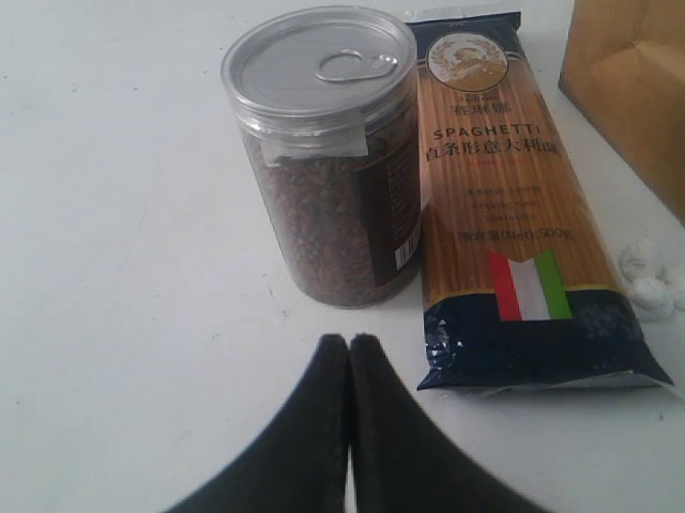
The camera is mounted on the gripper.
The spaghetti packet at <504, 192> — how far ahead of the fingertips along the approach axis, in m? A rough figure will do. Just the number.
0.15
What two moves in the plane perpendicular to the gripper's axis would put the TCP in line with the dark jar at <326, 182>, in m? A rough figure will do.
left 0.01; up 0.02
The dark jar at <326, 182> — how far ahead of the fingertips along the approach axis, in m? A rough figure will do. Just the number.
0.09
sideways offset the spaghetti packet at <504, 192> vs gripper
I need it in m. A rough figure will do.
right 0.08
